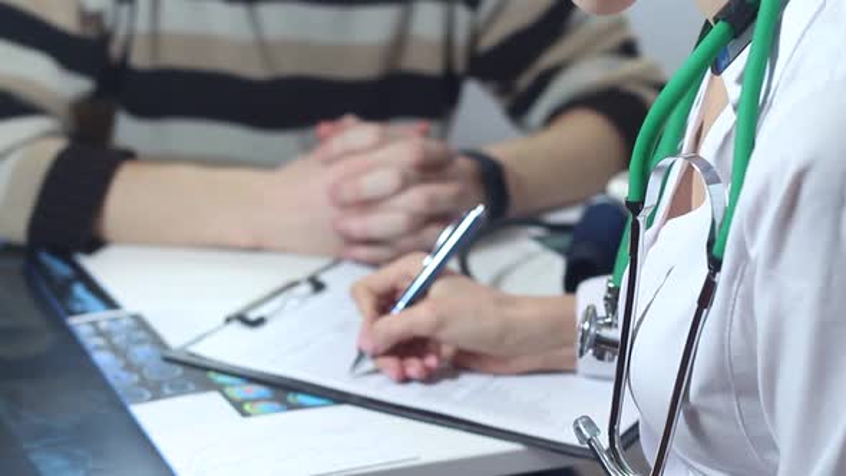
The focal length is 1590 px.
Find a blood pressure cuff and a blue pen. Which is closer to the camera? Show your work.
Blood pressure cuff: pixel (594, 243), depth ≈ 110.6 cm
Blue pen: pixel (436, 263), depth ≈ 99.0 cm
Compare the depths: 99.0 < 110.6
Answer: blue pen
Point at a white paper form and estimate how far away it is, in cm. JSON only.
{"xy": [460, 393], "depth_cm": 95.7}
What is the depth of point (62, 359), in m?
1.00
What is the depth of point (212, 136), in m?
1.42
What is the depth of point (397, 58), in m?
1.49
